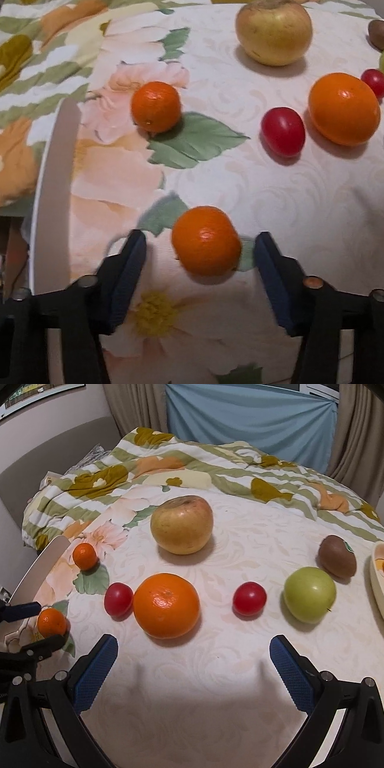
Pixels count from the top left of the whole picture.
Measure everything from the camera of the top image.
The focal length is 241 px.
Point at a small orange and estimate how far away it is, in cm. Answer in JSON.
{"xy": [206, 240], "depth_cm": 10.6}
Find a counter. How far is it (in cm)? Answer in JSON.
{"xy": [340, 209], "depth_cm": 14.1}
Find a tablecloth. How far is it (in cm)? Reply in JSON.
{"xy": [282, 185], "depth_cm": 15.1}
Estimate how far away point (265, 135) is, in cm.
15.2
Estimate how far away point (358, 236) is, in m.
0.13
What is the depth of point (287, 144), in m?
0.14
